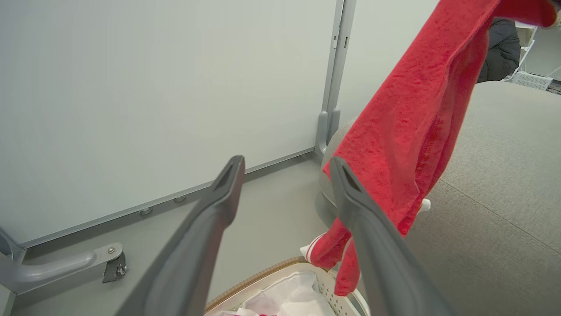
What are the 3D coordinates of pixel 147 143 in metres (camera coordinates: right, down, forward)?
(-0.343, -0.018, 0.540)

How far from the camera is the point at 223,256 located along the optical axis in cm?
57.1

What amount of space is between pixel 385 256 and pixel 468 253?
405mm

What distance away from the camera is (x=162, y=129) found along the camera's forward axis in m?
0.54

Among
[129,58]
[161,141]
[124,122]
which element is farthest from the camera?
[161,141]

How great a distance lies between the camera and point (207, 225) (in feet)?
0.22

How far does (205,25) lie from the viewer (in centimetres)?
48.3

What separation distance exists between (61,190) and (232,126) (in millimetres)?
445

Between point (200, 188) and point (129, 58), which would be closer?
point (129, 58)

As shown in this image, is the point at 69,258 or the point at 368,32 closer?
the point at 69,258

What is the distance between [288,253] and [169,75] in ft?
1.81

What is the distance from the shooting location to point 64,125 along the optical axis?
0.43m

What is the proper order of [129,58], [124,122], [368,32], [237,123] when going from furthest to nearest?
[368,32] → [237,123] → [124,122] → [129,58]

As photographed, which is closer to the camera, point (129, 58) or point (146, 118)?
point (129, 58)

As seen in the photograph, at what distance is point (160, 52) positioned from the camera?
0.46 metres

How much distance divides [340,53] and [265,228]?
0.65 meters

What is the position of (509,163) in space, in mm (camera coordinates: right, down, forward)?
(410, 23, 364)

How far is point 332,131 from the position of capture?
0.91m

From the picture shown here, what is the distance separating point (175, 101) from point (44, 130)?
266mm

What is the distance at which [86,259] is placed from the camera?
460mm

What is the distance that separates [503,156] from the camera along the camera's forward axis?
1.236 ft

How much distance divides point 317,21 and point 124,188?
732mm

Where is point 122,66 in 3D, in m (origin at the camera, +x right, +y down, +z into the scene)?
(-0.336, -0.176, 0.435)
